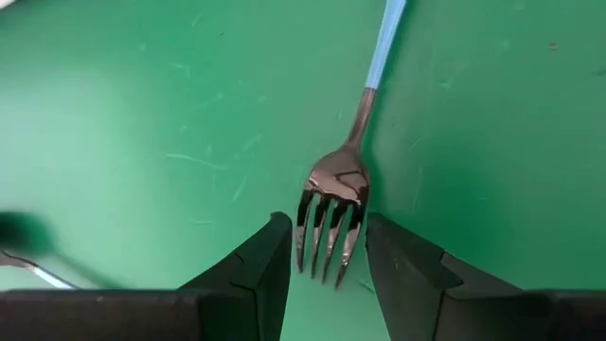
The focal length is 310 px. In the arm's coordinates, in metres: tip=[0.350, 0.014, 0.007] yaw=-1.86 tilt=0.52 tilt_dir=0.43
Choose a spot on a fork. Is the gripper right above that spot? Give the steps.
Fork: at (337, 213)
Spot straight below the gripper: (336, 225)
Offset right in the image ≈ 0.000 m
Offset up in the image ≈ 0.005 m
Image right, in the arm's axes = (cos(yaw), sin(yaw)) = (cos(-1.86), sin(-1.86)) = (-0.285, -0.958)
Image up, in the arm's axes = (-sin(yaw), cos(yaw)) = (0.958, -0.285)
Move = offset right × image right + offset up × image up = 0.000 × (-0.285, -0.958) + 0.005 × (0.958, -0.285) = (0.005, -0.001) m
New position = tip + move = (0.350, 0.014) + (0.005, -0.001) = (0.355, 0.013) m
Length of the move = √(0.005² + (-0.001)²) = 0.005 m
Lined up (within 0.02 m)? 0.005 < 0.02, so yes
